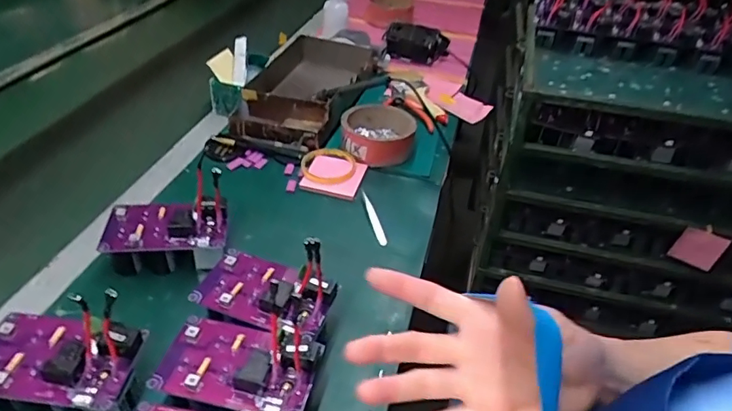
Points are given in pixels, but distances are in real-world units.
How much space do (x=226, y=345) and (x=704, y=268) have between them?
1.031 metres

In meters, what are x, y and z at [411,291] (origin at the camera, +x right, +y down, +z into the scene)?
(0.025, 0.047, 0.277)

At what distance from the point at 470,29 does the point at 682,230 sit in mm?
715

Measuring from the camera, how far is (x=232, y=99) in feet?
2.789

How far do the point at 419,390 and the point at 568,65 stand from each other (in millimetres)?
1036

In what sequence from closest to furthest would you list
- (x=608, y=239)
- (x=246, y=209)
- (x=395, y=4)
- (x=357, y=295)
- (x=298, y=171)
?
(x=357, y=295), (x=246, y=209), (x=298, y=171), (x=608, y=239), (x=395, y=4)

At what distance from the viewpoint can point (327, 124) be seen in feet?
2.718

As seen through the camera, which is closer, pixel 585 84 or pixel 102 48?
pixel 585 84

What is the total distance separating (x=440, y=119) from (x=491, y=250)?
1.358 feet

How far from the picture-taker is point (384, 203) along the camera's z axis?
72.0 centimetres

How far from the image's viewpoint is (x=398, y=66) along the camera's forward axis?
3.585ft

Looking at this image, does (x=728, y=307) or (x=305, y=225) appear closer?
(x=305, y=225)

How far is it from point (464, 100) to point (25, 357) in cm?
82.4

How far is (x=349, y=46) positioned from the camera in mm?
1039

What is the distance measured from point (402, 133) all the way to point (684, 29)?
743mm

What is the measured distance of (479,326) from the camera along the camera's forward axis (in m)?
0.267

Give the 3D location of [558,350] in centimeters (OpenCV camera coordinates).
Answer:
(9.5, 7.1, 25.1)

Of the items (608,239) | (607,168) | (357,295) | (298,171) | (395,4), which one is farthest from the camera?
(395,4)

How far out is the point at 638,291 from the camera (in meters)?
1.211

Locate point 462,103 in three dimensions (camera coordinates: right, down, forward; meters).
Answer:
(0.192, -0.203, 1.012)

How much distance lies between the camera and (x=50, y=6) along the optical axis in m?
1.530

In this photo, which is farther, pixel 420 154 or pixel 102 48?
pixel 102 48

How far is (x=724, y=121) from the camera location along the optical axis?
93.5 cm
